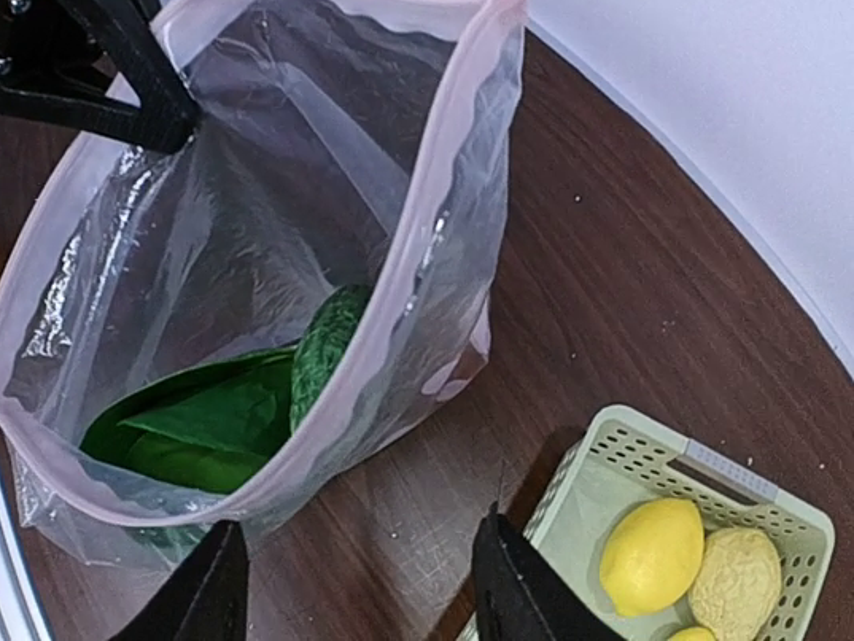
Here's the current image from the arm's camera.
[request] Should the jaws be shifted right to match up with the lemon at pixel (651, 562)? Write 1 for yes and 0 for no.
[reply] 1
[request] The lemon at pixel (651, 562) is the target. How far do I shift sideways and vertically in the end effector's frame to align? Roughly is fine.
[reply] Move the gripper 18 cm right and 19 cm down.
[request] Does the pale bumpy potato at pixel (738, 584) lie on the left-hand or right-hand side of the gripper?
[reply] The pale bumpy potato at pixel (738, 584)? right.
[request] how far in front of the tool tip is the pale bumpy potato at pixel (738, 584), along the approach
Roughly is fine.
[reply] About 7 cm.
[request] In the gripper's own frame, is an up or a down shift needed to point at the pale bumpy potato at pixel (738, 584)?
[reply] You'd move down.
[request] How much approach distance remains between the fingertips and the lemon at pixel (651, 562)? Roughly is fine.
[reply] About 10 cm.
